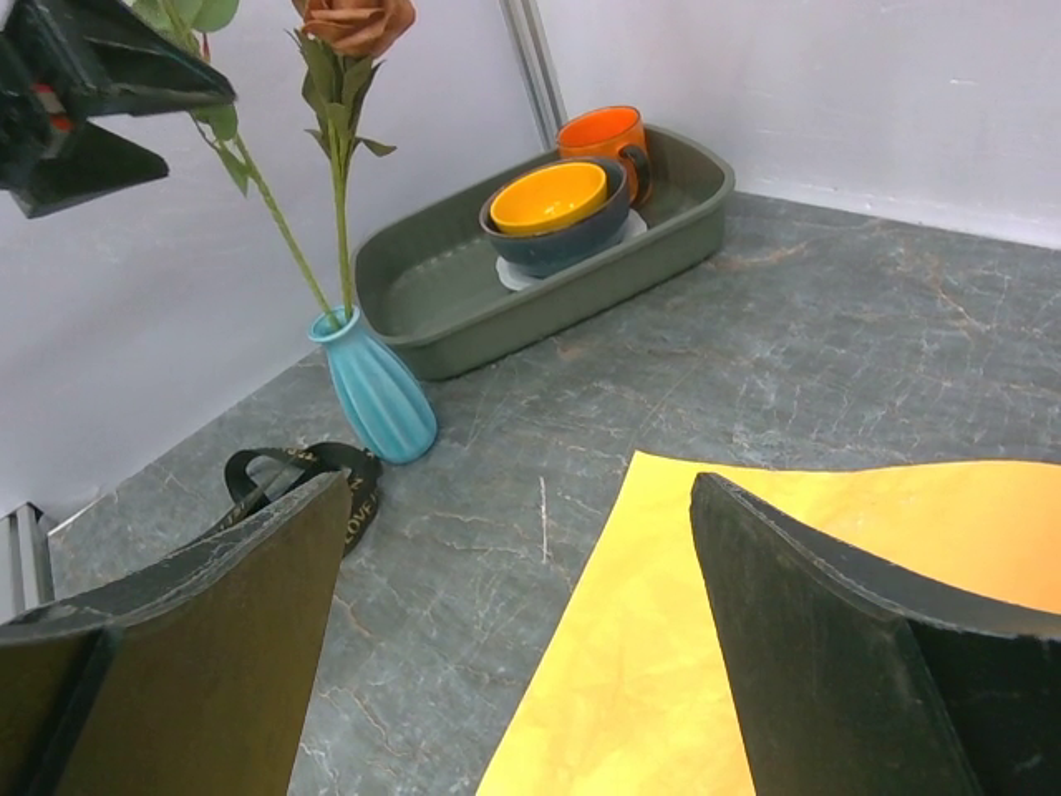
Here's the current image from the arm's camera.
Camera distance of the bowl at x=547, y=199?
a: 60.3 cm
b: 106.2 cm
a
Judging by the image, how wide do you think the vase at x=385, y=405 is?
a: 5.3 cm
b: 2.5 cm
a
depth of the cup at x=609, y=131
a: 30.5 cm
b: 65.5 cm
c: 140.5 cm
b
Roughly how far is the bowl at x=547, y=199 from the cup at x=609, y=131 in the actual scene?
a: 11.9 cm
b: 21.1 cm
a
